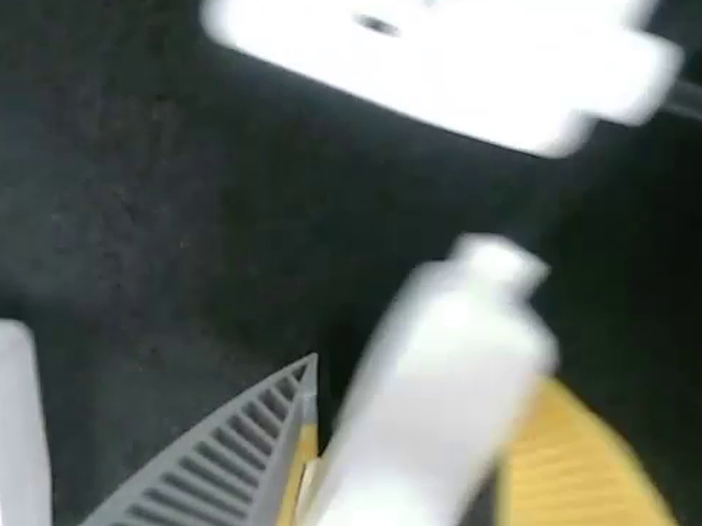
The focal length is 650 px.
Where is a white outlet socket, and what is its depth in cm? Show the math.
Pixel: (447, 28)
Edges: (224, 45), (675, 45)
Span in the image = 675 - 224 = 451 px
Real span ≈ 7.0 cm
Distance from the camera = focal length * real span / span in the image = 650 * 7.0 / 451 = 10.1 cm
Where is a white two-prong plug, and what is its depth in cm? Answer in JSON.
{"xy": [418, 469], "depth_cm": 9.9}
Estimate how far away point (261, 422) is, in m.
0.107
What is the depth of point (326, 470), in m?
0.105
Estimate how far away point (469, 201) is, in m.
0.111
